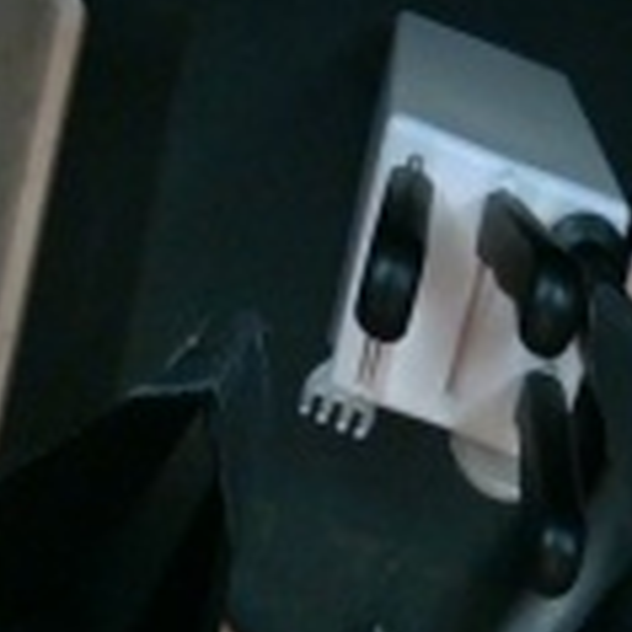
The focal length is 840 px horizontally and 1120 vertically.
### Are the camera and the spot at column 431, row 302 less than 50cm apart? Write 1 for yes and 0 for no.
1

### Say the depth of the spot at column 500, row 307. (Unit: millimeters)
approximately 225mm

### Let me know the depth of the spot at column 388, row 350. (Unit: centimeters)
approximately 23.6cm

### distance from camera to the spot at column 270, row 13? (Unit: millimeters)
approximately 355mm

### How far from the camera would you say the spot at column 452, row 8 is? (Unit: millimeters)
approximately 355mm

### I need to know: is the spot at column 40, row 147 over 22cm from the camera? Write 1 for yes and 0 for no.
1

